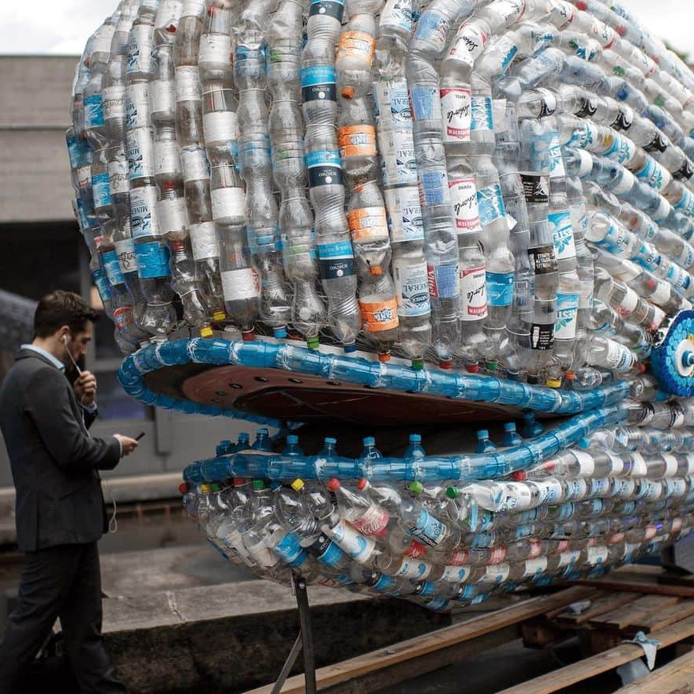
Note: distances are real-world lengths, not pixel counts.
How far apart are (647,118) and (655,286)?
62cm

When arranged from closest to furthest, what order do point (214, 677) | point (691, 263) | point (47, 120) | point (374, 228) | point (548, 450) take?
point (374, 228) → point (548, 450) → point (691, 263) → point (214, 677) → point (47, 120)

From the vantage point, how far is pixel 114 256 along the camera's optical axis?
122 inches

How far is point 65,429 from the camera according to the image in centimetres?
393

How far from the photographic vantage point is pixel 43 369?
13.1 ft

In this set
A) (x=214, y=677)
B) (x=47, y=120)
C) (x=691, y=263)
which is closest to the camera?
(x=691, y=263)

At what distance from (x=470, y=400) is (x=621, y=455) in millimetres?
718

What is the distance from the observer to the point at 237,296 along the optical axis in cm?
275

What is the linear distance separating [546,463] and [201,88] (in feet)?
5.05

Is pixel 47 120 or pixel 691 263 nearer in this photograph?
pixel 691 263

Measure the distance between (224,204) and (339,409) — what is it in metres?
0.90

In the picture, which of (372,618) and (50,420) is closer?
(50,420)

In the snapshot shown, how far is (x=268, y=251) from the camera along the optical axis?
2.74 meters

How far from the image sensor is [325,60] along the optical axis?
270 cm

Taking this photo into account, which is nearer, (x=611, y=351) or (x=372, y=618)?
(x=611, y=351)

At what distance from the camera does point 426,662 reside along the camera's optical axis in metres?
3.98

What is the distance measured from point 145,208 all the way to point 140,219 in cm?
3

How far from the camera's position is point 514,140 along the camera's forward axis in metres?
3.02

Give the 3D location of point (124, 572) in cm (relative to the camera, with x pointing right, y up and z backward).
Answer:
(-145, -147, -662)

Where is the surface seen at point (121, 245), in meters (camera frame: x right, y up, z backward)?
(-0.68, 0.30, -3.04)

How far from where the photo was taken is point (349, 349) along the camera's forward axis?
2791 millimetres

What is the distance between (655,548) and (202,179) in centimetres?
248

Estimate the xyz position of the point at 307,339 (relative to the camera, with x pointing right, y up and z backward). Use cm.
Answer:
(-11, 2, -276)
